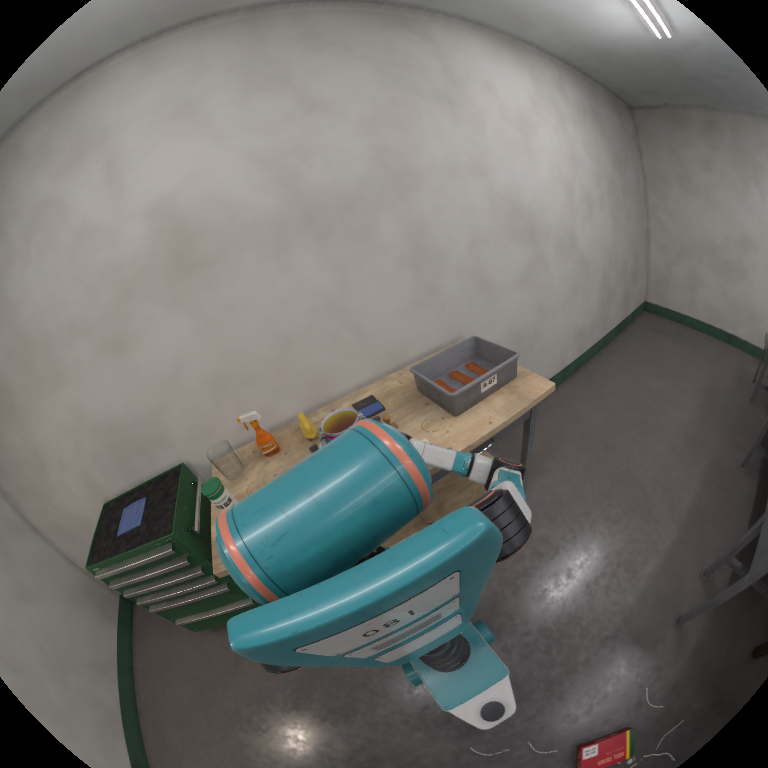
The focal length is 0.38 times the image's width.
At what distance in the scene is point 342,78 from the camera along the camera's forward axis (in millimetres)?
766

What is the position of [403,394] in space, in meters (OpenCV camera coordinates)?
(0.088, 0.048, 1.317)

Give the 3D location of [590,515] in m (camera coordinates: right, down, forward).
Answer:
(1.246, 0.794, 1.323)

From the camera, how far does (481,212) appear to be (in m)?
1.341

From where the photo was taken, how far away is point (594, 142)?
1469mm

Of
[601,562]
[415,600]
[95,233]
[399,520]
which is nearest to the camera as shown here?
[415,600]

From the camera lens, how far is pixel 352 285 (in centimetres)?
122.7

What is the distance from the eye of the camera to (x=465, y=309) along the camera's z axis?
5.080ft

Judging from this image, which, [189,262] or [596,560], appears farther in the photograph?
[596,560]

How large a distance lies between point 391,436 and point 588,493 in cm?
185.0

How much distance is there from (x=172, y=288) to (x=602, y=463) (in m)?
2.614

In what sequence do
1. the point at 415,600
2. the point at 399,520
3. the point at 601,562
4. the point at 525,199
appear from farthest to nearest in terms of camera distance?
the point at 525,199
the point at 601,562
the point at 399,520
the point at 415,600

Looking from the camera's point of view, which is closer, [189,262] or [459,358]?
[189,262]

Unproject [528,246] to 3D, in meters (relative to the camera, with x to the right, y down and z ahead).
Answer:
(0.932, -0.887, 1.575)

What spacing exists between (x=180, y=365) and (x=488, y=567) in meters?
1.266

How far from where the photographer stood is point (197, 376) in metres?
1.071

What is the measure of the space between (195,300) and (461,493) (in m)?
1.615

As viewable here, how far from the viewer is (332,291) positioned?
1.200 metres

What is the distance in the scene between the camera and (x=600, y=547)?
3.726 ft

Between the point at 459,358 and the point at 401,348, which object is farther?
the point at 401,348

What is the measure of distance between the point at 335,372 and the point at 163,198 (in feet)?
3.612

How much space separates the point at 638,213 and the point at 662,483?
3186 millimetres

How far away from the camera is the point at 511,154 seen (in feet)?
4.108
